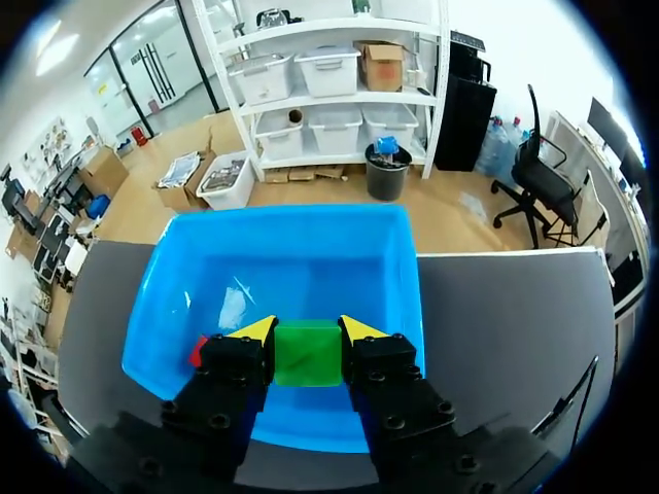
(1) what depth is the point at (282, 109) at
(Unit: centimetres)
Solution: Depth: 110 centimetres.
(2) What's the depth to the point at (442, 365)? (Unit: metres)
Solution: 0.14 metres from the camera.
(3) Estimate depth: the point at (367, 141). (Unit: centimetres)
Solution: 116 centimetres or so.
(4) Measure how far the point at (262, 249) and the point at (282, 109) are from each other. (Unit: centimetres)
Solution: About 118 centimetres apart.
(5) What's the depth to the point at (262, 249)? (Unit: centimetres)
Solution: 21 centimetres, roughly.
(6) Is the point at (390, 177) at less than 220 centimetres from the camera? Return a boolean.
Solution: true
